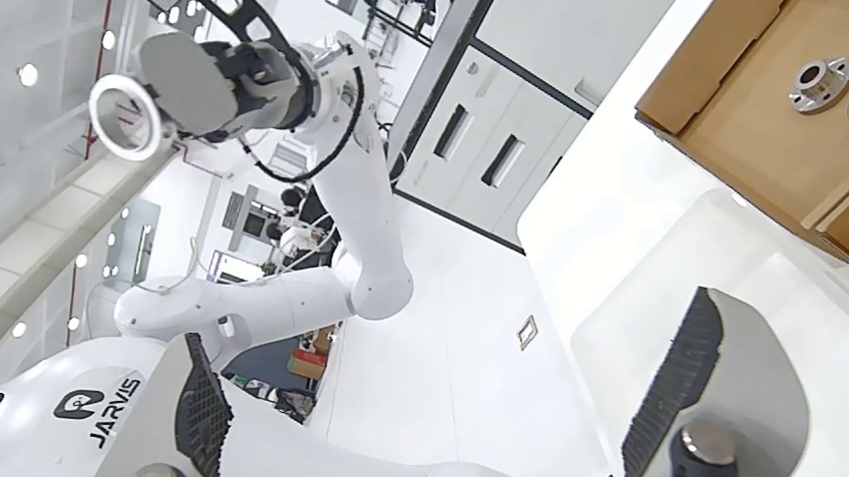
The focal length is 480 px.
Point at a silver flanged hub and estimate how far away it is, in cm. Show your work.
Position in the image: (824, 80)
Endpoints: (795, 108), (845, 58)
Span in pixels = sqrt((845 - 795)**2 + (108 - 58)**2) = 71 px
Actual span ~ 6.0 cm
Distance = focal length * actual span / span in pixels = 480 * 6.0 / 71 = 40.6 cm
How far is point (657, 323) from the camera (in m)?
0.523
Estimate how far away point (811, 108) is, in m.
0.428
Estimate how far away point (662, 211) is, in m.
0.582
